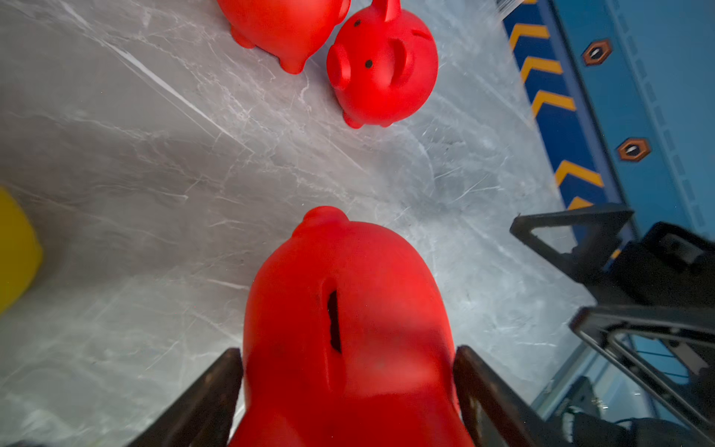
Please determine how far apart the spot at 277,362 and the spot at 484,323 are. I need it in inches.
13.8

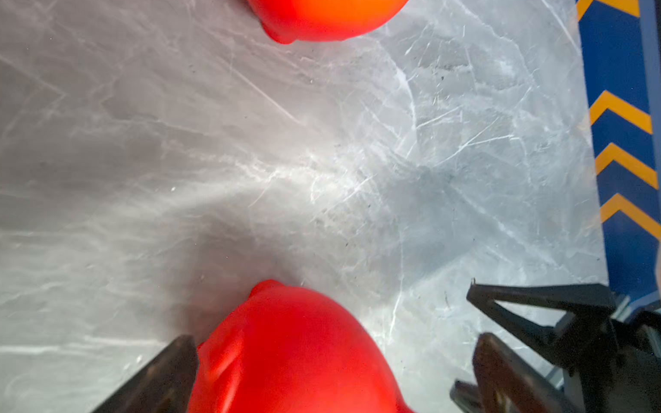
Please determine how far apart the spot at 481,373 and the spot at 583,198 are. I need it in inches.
18.6

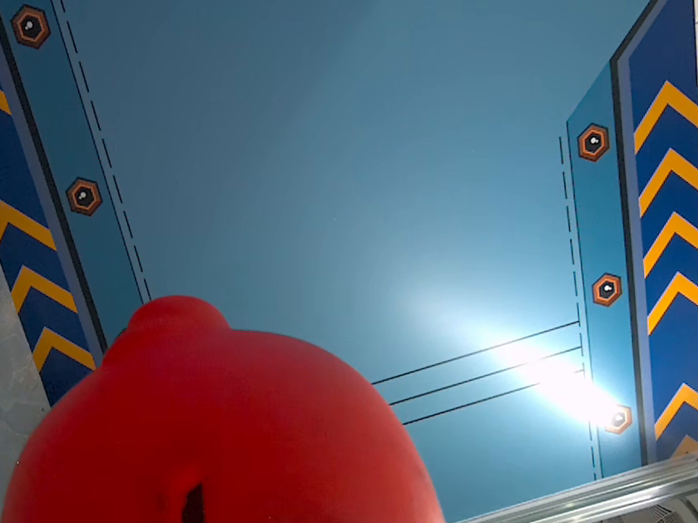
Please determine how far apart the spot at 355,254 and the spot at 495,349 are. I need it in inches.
10.2

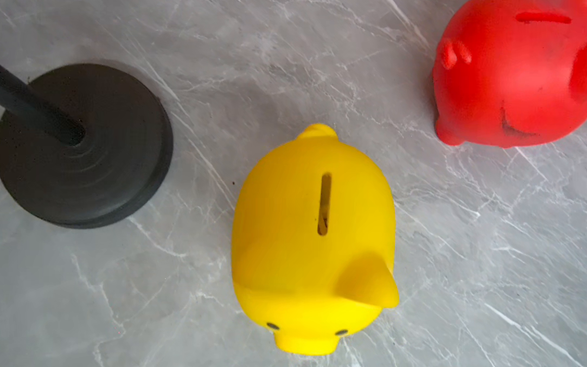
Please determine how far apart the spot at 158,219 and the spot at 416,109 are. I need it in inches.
8.6

